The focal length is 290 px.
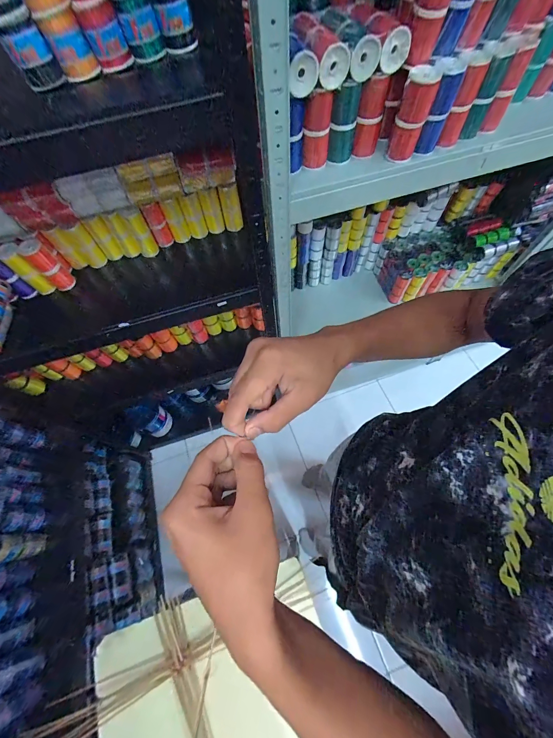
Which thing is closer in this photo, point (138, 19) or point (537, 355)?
point (537, 355)

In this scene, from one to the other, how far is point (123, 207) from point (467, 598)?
2.560 feet

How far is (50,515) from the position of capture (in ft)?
2.698

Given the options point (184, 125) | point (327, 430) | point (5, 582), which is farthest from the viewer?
point (327, 430)

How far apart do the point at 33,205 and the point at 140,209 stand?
0.612 feet

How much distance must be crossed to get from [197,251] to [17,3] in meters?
0.464

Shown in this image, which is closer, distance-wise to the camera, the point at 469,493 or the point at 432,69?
the point at 469,493

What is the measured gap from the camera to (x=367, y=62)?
397 millimetres

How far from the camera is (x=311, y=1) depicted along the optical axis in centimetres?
44.2

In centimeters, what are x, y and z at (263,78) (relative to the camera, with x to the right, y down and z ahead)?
(-1.5, -34.7, 35.1)

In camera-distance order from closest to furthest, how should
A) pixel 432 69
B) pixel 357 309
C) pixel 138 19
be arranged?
pixel 138 19, pixel 432 69, pixel 357 309

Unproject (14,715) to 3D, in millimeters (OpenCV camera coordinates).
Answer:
(-503, 665, 564)

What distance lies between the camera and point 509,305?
0.994ft

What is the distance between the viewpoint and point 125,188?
1.886 ft

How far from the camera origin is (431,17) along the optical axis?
36.8cm

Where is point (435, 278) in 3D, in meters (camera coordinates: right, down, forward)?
(0.503, -0.285, 0.932)

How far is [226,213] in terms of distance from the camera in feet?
2.218

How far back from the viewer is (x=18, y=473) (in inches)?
30.31

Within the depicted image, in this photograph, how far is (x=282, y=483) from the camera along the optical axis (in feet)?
4.376

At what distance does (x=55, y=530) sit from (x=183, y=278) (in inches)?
30.93

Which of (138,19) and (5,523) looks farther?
(5,523)

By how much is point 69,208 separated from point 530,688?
2.778 ft

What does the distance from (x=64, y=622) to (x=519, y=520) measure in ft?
3.393
